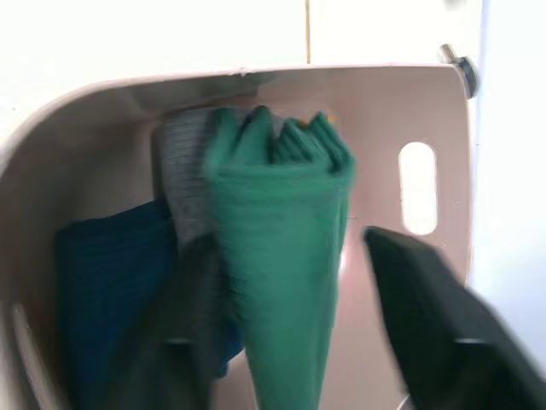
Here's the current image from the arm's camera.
Tell me the distance from the viewpoint to the dark blue sock at (110, 282). Give it in cm.
Answer: 11.8
Range to the grey sock at (184, 171)? Give it in cm.
Answer: 12.3
I'd like to know which is nearer the camera: point (403, 368) or point (180, 53).
Answer: point (403, 368)
Estimate the distance from the camera to point (79, 38). Give it in cm.
Answer: 15.0
